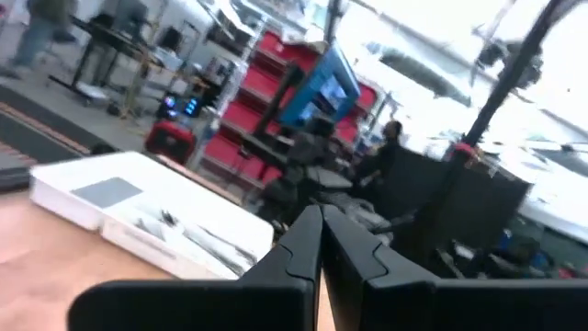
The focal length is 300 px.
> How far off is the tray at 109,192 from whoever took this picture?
Roughly 60 cm
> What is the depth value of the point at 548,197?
Roughly 368 cm
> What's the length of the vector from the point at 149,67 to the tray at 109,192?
Roughly 377 cm
